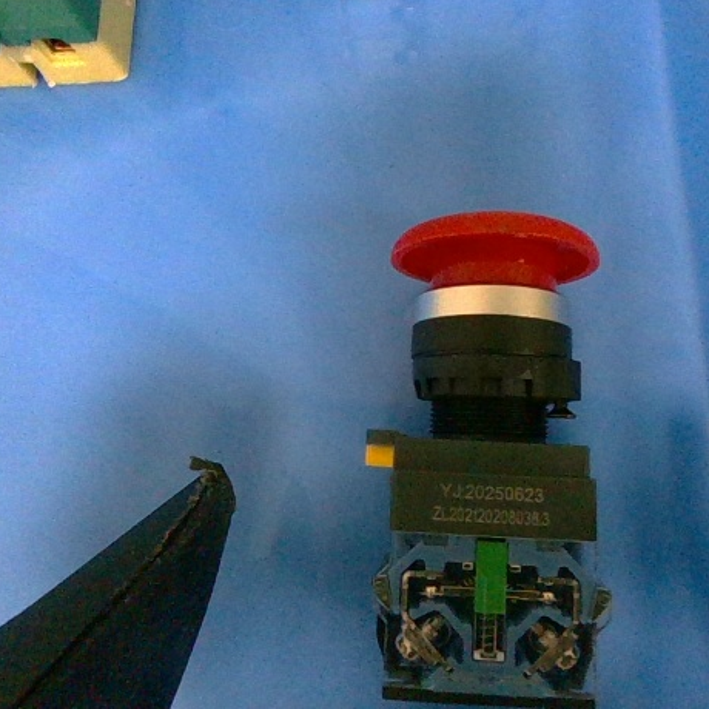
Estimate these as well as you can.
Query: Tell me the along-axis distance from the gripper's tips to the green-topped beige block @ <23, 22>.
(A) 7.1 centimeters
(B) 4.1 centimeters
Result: (A)
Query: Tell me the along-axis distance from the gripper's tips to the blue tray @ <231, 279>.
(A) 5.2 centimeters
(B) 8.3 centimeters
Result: (A)
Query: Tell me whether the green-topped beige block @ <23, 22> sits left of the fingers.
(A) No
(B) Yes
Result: (B)
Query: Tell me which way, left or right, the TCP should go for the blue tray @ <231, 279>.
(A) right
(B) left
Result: (B)
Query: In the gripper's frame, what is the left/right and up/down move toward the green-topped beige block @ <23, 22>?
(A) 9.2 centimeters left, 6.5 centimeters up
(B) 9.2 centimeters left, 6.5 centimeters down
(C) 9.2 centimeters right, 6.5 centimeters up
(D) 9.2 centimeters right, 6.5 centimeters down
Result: (A)
